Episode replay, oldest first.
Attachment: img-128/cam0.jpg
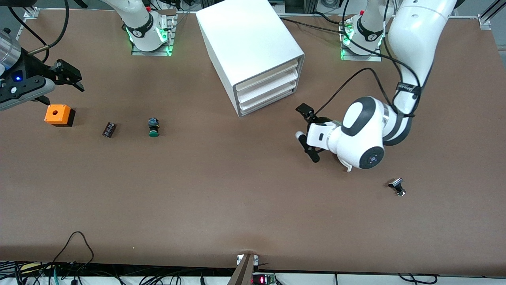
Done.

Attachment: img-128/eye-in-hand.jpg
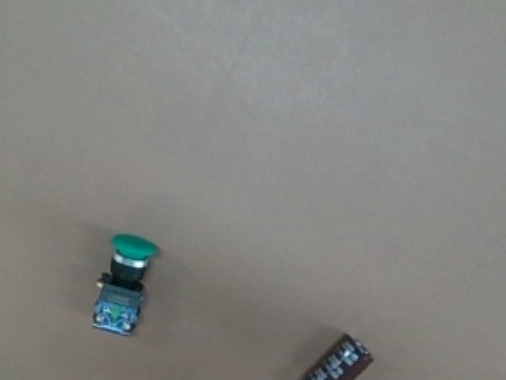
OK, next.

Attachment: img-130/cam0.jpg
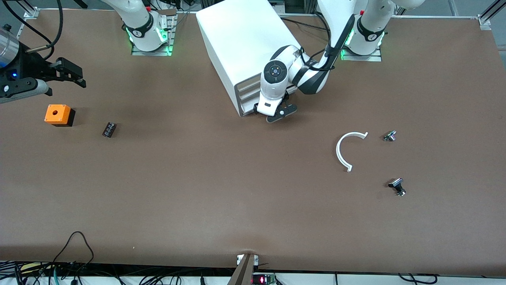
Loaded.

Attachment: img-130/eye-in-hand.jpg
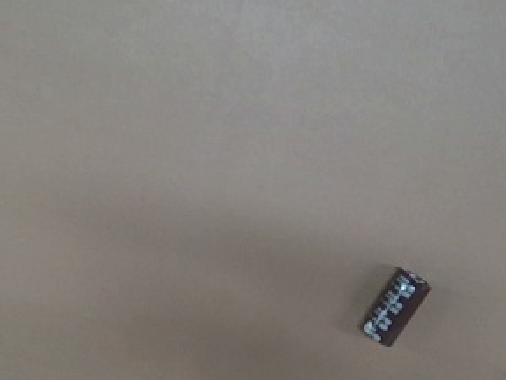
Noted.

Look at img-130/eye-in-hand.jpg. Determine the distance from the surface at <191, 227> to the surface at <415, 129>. 8.0 in
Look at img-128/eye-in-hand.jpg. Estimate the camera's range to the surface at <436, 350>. 22.9 in
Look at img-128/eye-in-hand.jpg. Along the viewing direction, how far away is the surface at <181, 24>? 22.0 in
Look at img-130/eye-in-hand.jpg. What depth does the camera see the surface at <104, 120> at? 22.5 in
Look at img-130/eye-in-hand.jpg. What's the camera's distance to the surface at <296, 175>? 22.5 in
